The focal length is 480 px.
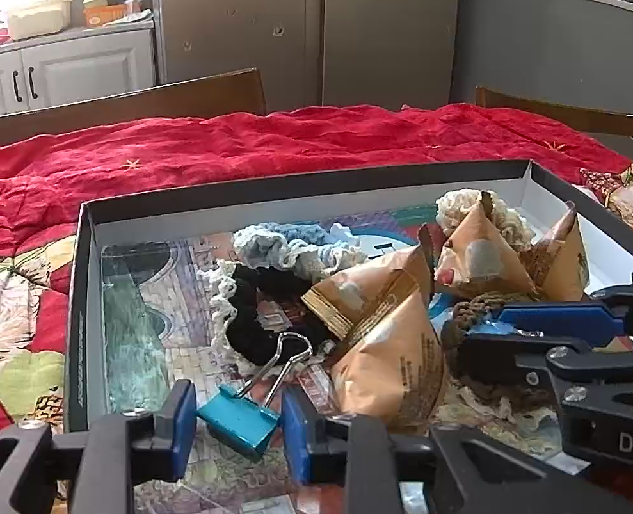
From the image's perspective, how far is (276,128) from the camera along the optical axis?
447 mm

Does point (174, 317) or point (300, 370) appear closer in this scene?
point (300, 370)

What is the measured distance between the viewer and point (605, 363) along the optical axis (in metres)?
0.12

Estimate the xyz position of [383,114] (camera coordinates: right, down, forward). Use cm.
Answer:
(7.7, -15.6, 50.7)

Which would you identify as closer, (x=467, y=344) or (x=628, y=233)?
(x=467, y=344)

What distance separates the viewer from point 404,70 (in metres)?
1.38

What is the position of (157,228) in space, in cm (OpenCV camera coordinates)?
(-8.7, -1.6, 25.2)

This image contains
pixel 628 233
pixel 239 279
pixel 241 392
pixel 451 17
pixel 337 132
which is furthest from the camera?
pixel 451 17

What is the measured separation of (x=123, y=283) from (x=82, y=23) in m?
1.67

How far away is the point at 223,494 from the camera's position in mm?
139

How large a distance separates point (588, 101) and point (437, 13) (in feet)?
1.81

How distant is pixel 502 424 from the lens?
0.565 ft

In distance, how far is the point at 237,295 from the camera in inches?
7.08

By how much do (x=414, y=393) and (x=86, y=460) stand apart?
0.10 meters

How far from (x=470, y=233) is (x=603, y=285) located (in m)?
0.13

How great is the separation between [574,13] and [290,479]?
4.346ft

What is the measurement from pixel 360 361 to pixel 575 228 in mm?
158

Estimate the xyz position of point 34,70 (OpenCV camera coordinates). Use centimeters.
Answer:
(-91.0, -64.2, 129.5)

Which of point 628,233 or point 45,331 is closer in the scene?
point 45,331

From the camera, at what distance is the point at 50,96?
1.36m

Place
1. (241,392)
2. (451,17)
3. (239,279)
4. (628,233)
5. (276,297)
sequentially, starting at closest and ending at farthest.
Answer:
(241,392) → (239,279) → (276,297) → (628,233) → (451,17)

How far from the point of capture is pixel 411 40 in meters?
1.34

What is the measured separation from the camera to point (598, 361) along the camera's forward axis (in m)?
0.13
